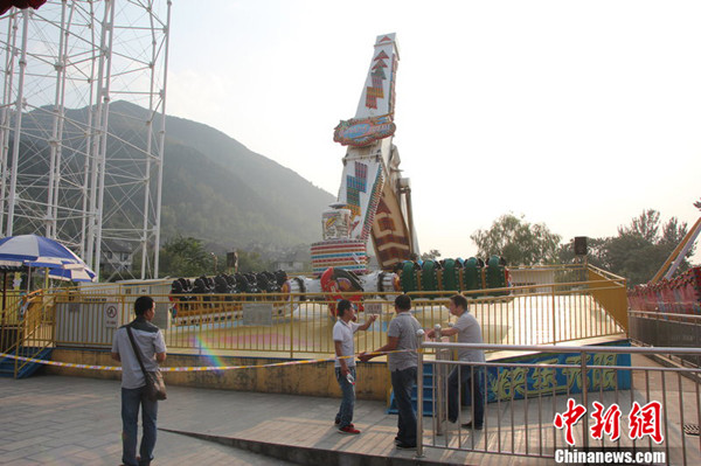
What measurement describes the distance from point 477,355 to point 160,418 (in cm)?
456

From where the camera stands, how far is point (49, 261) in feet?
35.6

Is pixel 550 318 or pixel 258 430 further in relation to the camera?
pixel 550 318

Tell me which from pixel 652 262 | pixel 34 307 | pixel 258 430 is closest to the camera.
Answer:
pixel 258 430

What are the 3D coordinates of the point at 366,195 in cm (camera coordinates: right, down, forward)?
(84, -198, 2662)

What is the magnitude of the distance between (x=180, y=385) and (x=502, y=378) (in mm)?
5759

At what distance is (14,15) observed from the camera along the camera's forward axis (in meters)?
25.5

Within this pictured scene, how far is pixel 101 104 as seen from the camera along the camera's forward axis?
27844 millimetres

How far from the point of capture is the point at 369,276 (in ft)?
54.9

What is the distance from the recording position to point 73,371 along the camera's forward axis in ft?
34.5

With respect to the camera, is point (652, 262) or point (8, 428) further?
point (652, 262)

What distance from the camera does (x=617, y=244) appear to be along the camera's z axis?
4659cm

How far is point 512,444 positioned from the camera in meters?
4.87

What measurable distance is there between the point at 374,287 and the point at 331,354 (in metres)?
7.81

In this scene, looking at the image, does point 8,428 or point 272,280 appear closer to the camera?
point 8,428

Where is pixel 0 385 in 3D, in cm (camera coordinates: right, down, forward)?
(-669, 293, 961)

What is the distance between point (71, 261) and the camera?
38.0 ft

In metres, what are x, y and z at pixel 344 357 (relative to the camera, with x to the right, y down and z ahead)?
(-0.08, 1.52, 6.11)

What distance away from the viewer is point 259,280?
17.0 metres

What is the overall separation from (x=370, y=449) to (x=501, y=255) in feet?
133

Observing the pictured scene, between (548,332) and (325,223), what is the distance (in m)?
12.2

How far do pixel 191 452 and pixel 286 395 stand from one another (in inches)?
110

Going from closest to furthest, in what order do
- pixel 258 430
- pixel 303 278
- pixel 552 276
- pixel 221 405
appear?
pixel 258 430 < pixel 221 405 < pixel 303 278 < pixel 552 276
